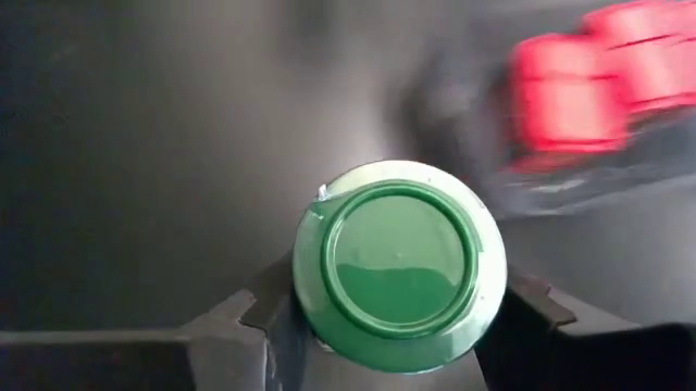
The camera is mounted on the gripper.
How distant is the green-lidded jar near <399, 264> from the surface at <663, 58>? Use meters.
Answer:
0.220
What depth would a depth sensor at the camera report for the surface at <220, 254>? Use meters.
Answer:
0.222
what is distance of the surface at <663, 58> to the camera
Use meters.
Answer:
0.192
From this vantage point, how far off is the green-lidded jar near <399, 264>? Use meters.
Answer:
0.072
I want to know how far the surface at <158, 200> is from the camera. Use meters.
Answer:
0.222
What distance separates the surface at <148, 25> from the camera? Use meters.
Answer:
0.244
